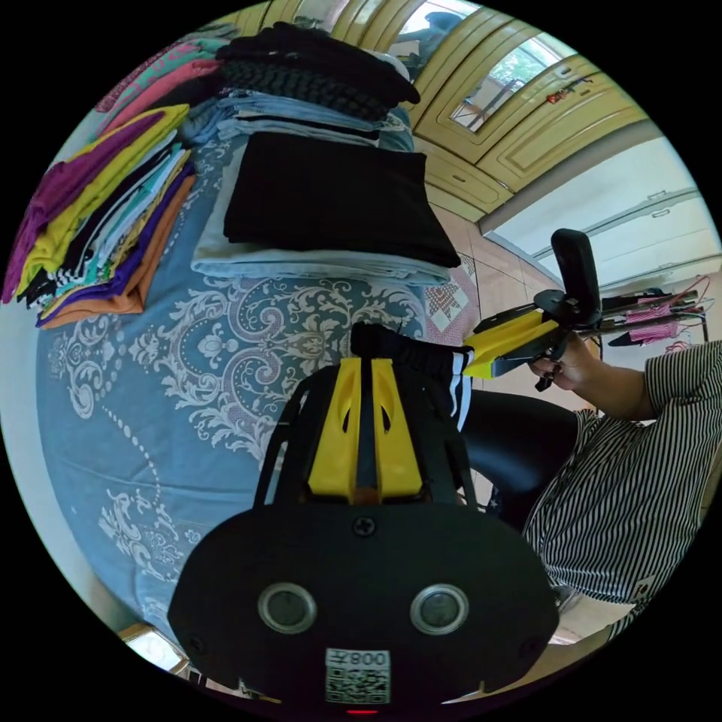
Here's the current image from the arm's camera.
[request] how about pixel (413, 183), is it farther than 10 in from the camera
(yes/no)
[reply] yes
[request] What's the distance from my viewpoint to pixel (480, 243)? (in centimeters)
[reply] approximately 204.6 cm
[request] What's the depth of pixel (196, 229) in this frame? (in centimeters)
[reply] approximately 40.4 cm
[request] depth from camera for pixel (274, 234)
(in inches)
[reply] approximately 14.7 in
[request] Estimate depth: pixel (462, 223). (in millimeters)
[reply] approximately 1962 mm
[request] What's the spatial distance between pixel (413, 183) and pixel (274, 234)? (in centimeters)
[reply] approximately 50.5 cm
